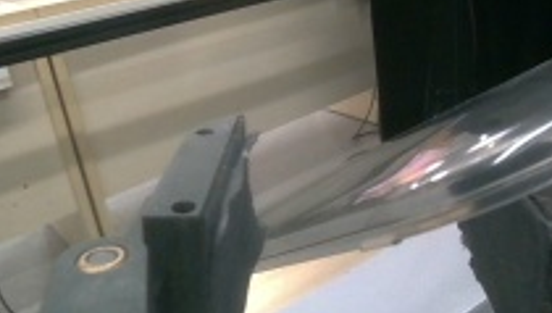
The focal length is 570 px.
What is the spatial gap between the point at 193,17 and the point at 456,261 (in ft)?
2.662

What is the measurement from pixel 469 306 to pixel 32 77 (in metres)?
1.172

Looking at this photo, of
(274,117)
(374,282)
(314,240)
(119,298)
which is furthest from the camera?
(274,117)

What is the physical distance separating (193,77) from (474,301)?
1264 mm

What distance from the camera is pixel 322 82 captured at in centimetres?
174.4

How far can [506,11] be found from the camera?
4.484 feet

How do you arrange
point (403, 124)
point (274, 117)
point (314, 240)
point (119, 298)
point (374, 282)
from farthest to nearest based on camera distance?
point (274, 117), point (403, 124), point (374, 282), point (314, 240), point (119, 298)

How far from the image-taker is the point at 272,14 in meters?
1.568

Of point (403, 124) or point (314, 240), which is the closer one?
point (314, 240)

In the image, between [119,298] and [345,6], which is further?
[345,6]

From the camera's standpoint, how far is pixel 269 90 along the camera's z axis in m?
1.645

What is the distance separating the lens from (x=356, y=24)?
1.751 meters

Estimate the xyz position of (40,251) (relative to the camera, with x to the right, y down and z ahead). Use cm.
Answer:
(-66.5, 26.6, 166.2)

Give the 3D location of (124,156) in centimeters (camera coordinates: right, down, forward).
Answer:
(-37.9, -0.2, 146.1)

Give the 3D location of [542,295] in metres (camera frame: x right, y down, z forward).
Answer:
(0.037, 0.019, 0.077)

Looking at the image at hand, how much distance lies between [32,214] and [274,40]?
2.512 feet

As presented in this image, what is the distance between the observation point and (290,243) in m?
0.096

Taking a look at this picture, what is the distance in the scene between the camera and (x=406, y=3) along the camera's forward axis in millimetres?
1350

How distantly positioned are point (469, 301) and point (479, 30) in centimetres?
121.3

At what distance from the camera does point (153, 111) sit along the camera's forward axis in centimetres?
146.6

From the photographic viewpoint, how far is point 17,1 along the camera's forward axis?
1336 millimetres

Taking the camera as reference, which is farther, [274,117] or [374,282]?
[274,117]
